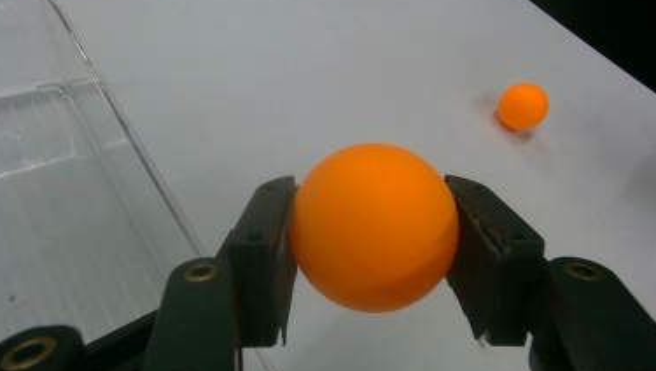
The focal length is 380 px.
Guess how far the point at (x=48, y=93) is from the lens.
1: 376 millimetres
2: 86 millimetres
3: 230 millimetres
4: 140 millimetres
3
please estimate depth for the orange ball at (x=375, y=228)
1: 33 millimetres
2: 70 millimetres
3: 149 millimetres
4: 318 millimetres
2
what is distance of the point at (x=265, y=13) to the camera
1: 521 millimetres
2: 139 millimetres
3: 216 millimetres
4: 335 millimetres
4
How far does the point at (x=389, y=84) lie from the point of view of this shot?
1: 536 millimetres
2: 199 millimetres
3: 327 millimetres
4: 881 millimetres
3
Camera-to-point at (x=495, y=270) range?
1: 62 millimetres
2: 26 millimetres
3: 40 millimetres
1
